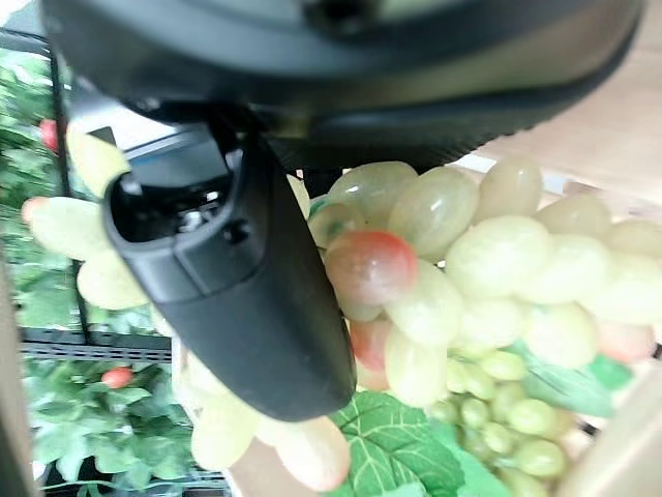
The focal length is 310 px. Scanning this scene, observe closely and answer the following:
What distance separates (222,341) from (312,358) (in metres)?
0.022

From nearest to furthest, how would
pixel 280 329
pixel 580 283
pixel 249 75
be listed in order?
1. pixel 249 75
2. pixel 280 329
3. pixel 580 283

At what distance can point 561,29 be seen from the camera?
0.042 meters

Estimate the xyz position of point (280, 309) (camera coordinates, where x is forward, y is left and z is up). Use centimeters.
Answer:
(6.2, 0.9, -1.0)

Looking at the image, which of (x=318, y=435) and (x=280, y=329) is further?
(x=318, y=435)

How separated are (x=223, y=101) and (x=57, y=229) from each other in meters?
0.079

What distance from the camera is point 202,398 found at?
100 millimetres

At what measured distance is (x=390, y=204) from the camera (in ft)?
0.306

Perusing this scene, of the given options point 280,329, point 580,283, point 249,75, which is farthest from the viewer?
point 580,283

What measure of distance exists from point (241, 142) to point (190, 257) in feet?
0.068

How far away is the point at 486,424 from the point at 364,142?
21.9 centimetres

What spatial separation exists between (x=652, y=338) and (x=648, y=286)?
0.022 m

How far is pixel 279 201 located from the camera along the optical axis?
0.059 meters

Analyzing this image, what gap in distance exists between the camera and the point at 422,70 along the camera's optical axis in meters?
0.046

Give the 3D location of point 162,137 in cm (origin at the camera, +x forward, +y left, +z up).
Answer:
(5.0, 2.6, 1.9)

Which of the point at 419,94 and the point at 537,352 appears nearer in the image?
the point at 419,94

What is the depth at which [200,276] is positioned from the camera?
53 millimetres

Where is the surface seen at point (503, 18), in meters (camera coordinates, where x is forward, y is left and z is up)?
(0.041, -0.023, 0.032)

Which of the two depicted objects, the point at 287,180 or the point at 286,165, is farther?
the point at 286,165

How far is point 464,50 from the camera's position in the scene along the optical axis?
0.043 m

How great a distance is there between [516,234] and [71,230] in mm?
126

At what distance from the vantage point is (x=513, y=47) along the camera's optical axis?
43 mm

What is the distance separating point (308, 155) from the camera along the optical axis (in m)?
0.083
